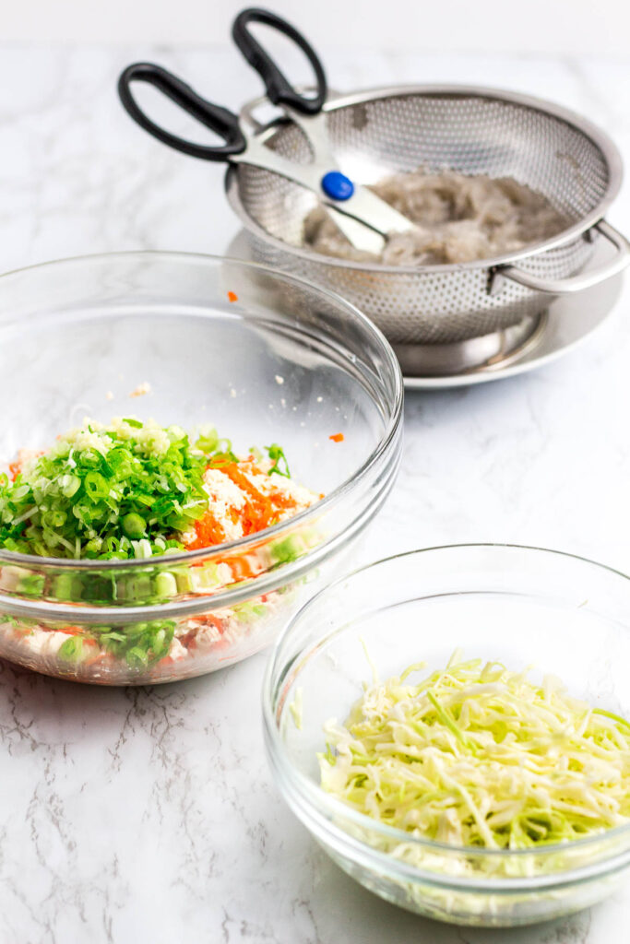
Measured point to point, the kitchen scissors at pixel (251, 144) and the black scissor handle at pixel (189, 106) are 0.04 m apart.
The camera sees point (593, 526) at a depth of 0.86 m.
From where the picture was taken, the black scissor handle at pixel (189, 106) is about 0.94 m away.
Comparing point (559, 579) with the scissor blade at pixel (374, 211), the nearer to the camera is point (559, 579).
The vector from the scissor blade at pixel (374, 211) to point (593, 526) has a length of 0.24 m.
Judging by eye, the kitchen scissors are 0.96 m from the camera.
